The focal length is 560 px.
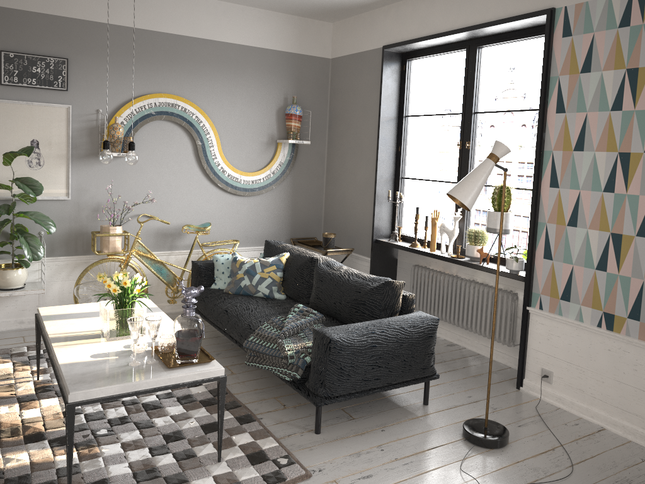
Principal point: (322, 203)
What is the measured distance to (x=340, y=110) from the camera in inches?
232

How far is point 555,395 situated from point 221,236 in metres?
3.32

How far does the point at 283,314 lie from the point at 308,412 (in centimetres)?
82

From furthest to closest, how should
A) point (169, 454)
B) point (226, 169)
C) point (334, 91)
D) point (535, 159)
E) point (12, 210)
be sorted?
point (334, 91) → point (226, 169) → point (12, 210) → point (535, 159) → point (169, 454)

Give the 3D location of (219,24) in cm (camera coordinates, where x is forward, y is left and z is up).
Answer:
(536, 99, 173)

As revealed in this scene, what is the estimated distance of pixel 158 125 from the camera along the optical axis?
5146 mm

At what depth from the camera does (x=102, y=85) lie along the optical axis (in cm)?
486

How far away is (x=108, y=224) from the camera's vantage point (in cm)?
500

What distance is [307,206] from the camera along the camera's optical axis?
6076 mm

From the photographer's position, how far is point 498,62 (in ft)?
141

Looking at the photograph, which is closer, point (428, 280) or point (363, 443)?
point (363, 443)

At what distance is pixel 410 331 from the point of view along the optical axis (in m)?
3.40

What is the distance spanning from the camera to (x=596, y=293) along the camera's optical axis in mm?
3477

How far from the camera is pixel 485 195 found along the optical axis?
44030 millimetres

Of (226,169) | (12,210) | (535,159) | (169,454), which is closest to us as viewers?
(169,454)

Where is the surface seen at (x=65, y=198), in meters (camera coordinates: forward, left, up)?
(4.76, 2.19, 0.04)

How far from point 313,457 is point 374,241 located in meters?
2.69

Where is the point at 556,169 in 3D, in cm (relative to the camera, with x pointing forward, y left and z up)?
(371, -156, 23)

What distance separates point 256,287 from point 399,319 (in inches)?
56.4

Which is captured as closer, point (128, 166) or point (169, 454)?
point (169, 454)

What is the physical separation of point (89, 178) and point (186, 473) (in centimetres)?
301

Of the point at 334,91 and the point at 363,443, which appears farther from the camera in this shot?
the point at 334,91

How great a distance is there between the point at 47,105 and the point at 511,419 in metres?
4.24
